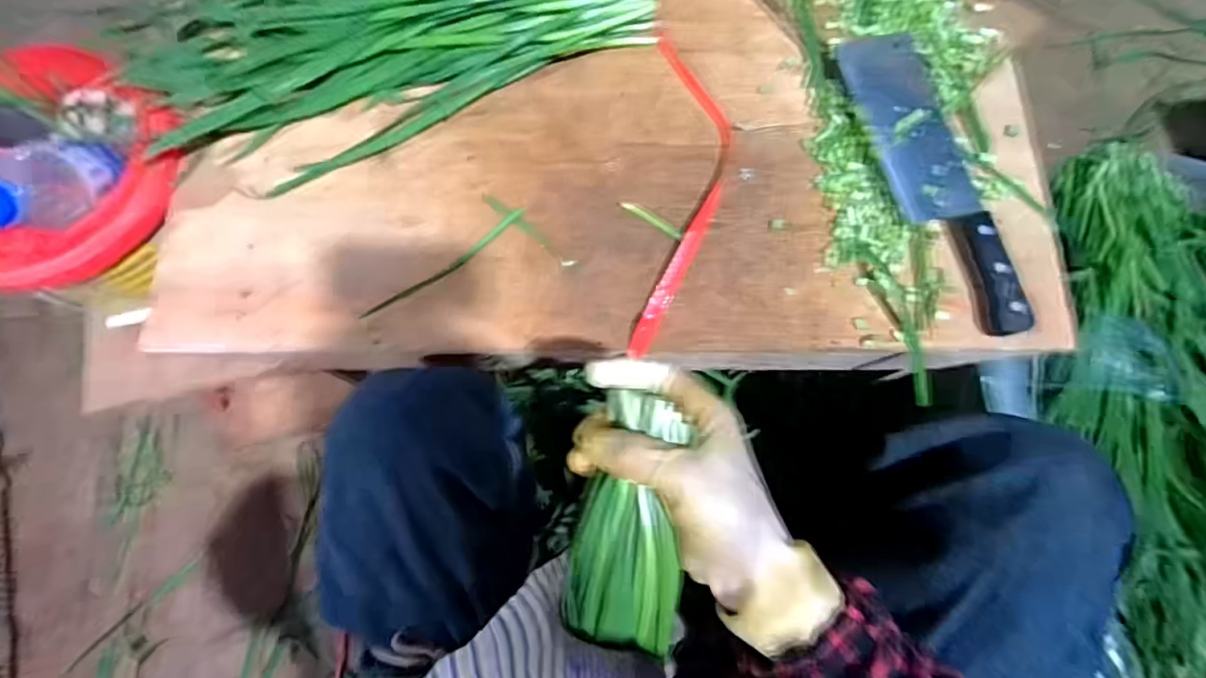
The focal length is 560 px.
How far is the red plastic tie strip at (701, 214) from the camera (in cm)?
46.7
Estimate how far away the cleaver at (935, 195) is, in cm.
46.3
